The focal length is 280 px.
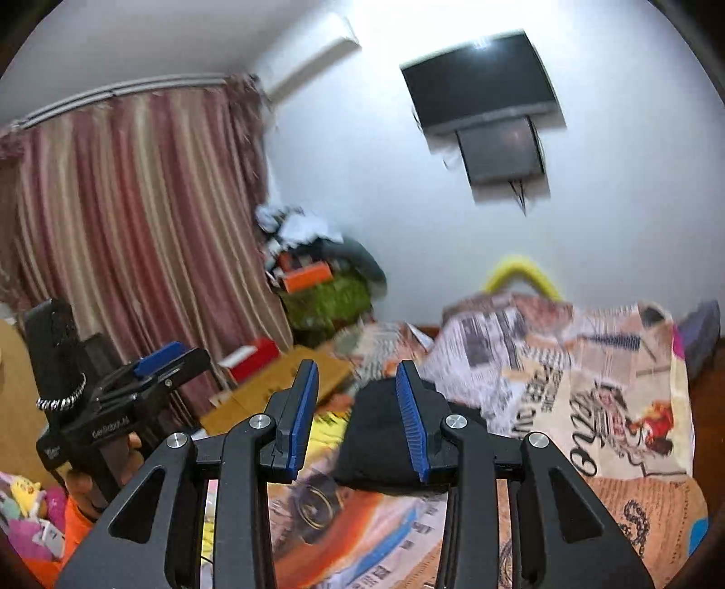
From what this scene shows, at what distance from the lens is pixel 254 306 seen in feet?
6.071

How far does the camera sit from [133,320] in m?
1.293

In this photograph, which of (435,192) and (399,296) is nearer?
(435,192)

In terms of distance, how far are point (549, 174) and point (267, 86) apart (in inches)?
79.06

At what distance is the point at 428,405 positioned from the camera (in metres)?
0.089

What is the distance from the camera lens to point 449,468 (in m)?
0.067

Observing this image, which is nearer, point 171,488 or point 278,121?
point 171,488

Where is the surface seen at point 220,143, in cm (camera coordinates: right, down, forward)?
(-100.0, -117.7, 168.6)

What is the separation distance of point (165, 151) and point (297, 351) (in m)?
1.638

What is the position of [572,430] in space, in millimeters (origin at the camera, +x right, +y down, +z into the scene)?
(367, 219, 323)

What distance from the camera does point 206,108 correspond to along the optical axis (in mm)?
1569

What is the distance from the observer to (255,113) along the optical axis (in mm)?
1824

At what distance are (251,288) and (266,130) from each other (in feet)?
4.504

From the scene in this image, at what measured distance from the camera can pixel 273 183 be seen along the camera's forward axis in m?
2.166

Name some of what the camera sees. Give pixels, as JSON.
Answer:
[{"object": "orange sleeve", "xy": [75, 512]}]

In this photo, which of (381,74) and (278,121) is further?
(278,121)

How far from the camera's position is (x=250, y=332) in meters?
1.815

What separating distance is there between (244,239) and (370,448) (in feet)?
5.662
